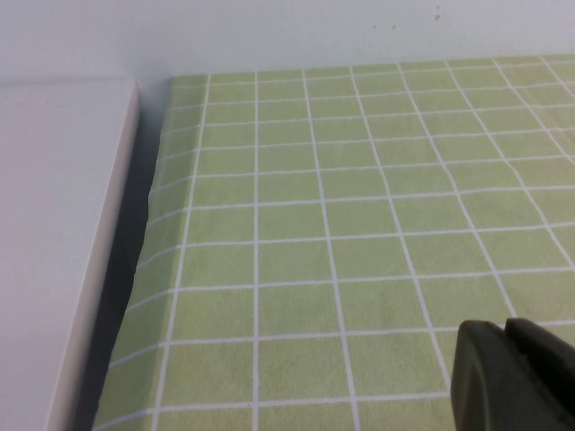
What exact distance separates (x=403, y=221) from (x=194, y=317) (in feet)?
0.542

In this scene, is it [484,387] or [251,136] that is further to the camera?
[251,136]

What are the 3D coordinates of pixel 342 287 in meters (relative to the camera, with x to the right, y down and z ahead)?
(0.037, 0.041, 0.343)

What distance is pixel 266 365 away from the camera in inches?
11.77

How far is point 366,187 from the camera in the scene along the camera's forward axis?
42.6 centimetres

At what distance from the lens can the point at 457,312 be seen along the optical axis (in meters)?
0.324

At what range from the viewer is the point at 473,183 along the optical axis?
424 mm

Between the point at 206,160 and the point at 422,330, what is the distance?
0.239 m

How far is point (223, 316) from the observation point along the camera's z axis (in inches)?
12.89

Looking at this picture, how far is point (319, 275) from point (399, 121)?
21.5 cm

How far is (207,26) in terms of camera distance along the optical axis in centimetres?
56.8

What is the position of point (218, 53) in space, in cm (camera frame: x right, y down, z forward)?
(-7.1, -18.3, 58.7)

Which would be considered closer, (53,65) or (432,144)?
(432,144)

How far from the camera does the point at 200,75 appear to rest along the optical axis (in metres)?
0.595

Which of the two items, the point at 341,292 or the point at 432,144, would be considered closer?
the point at 341,292

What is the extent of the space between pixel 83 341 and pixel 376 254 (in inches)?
7.78

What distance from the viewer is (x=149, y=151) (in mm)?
625

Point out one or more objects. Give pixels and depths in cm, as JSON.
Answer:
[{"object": "white ledge", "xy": [54, 225], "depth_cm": 40.8}]
